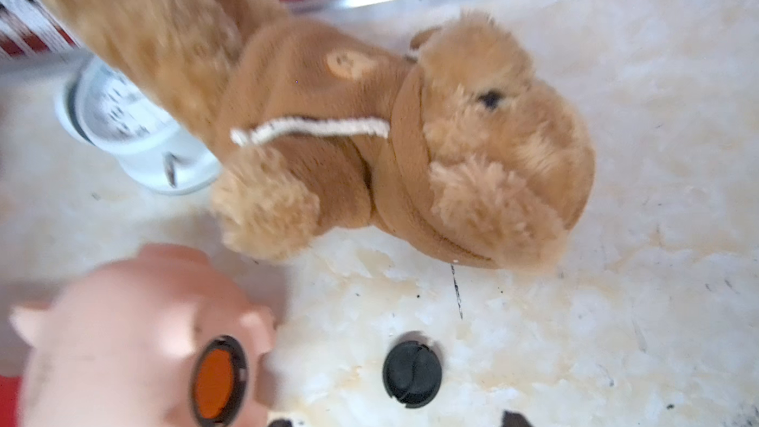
The distance between the camera and the round black belly plug at column 412, row 372 comes out to 22.4 centimeters.
Side to side, the width of the round black belly plug at column 412, row 372 is about 3.6 centimeters.
